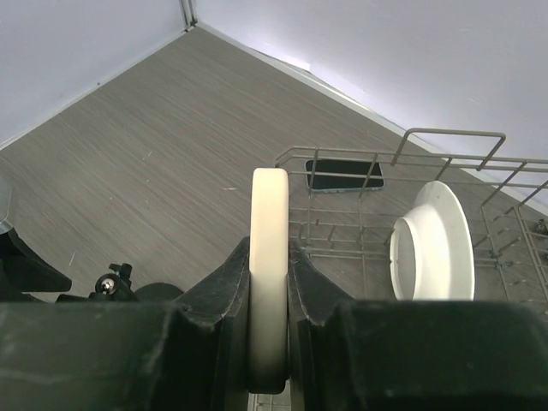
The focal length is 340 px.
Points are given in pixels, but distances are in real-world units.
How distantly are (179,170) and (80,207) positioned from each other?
18.9 centimetres

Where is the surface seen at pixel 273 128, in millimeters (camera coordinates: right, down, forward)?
(-4, -162, 712)

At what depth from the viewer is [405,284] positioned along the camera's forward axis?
418mm

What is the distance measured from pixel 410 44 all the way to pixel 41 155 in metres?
0.75

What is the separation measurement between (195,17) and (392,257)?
2.817ft

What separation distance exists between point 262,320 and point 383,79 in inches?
27.82

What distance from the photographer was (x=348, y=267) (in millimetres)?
559

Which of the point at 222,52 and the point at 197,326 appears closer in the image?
the point at 197,326

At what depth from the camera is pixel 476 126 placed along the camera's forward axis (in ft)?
2.08

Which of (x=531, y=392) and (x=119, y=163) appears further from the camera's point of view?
(x=119, y=163)

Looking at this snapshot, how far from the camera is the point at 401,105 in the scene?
0.71m

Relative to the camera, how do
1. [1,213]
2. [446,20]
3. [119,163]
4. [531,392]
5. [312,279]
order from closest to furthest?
[531,392]
[312,279]
[1,213]
[446,20]
[119,163]

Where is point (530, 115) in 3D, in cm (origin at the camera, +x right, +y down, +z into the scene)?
(43.1, -15.2, 56.0)

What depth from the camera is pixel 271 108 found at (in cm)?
74.3

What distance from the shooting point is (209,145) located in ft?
2.26

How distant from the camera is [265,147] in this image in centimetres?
68.5

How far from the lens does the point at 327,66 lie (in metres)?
0.77
